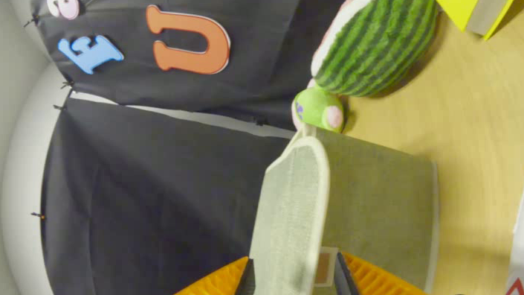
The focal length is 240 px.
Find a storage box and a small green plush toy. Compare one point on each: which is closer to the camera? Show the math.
Storage box: at (383, 204), depth ≈ 20.4 cm
Small green plush toy: at (319, 109), depth ≈ 51.0 cm
Depths: 20.4 < 51.0
Answer: storage box
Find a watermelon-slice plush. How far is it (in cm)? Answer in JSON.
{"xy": [379, 33], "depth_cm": 26.0}
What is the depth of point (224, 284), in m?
0.097
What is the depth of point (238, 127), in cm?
117.0
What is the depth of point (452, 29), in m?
0.240
